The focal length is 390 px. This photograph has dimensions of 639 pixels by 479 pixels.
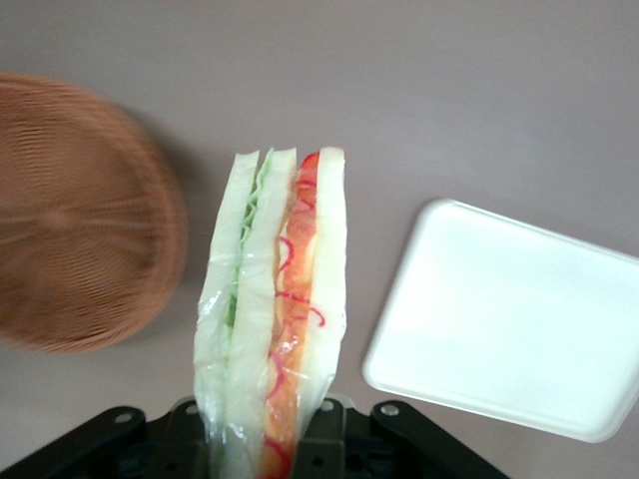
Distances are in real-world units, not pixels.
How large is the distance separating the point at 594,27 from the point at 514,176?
17.0 cm

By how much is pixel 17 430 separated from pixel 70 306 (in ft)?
0.722

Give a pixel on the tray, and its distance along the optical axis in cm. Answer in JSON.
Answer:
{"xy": [509, 319], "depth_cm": 49.8}

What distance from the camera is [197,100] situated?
420mm

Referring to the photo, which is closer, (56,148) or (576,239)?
(56,148)

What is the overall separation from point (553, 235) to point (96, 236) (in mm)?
542

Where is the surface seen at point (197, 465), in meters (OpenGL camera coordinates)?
(-0.027, -0.048, -0.084)

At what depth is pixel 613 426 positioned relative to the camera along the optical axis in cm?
54.7

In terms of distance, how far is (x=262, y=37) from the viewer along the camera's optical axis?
0.407 metres

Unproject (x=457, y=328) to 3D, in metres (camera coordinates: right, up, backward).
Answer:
(0.175, -0.109, -0.500)

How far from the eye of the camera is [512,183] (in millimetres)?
454

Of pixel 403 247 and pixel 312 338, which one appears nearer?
pixel 312 338

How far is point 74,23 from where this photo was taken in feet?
1.305

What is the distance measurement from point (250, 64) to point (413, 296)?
33.0 cm

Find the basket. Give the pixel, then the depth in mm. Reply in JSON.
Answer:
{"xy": [81, 214], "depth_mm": 435}

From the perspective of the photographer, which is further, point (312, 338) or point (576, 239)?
point (576, 239)

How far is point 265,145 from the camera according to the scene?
435 millimetres

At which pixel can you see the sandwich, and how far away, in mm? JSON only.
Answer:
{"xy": [272, 310], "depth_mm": 108}

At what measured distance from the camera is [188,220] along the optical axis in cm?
45.3

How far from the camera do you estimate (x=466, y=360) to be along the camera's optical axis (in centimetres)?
51.2
